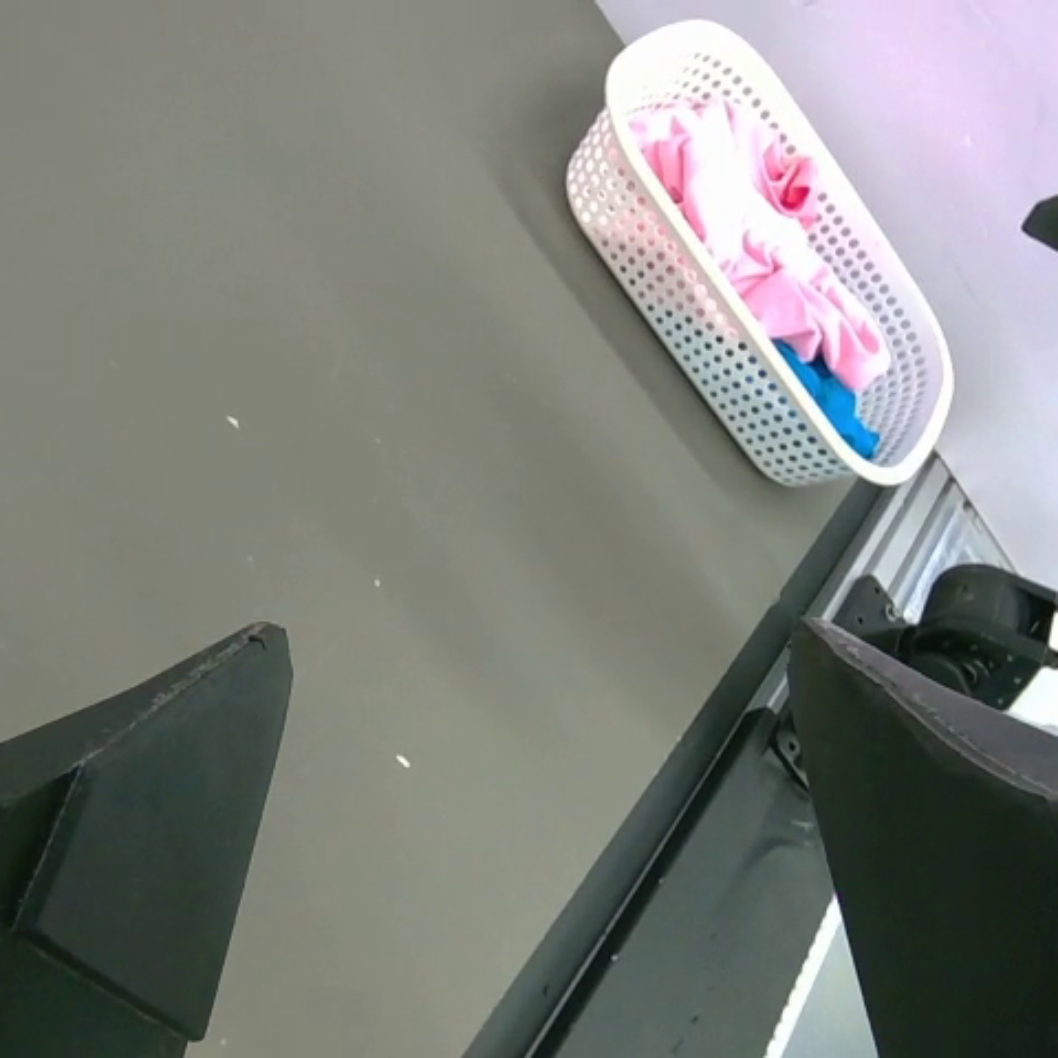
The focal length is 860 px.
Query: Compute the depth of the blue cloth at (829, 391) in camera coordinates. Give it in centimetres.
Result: 63.2 centimetres
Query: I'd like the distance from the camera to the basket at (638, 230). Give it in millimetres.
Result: 577 millimetres
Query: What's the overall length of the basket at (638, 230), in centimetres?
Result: 35.1 centimetres
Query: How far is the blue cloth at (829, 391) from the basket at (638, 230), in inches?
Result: 7.3 inches
